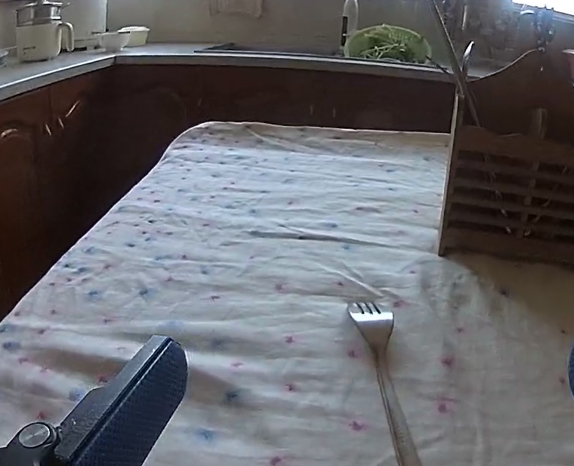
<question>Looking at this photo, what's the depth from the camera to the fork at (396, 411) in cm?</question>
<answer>Approximately 23.4 cm</answer>
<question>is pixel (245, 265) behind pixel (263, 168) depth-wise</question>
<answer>No</answer>
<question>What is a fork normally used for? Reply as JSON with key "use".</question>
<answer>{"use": "picking up and eating food"}</answer>
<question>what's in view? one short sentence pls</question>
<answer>A fork and a wooden slatted holder on a floral cloth, with a counter behind holding a green basket of greens, small bowls and a white jug-like item.</answer>
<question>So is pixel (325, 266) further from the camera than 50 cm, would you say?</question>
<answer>No</answer>
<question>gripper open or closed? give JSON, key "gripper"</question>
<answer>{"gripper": "open"}</answer>
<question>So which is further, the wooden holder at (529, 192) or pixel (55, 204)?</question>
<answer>Pixel (55, 204)</answer>
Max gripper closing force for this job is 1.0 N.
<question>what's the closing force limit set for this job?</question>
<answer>1.0 N</answer>
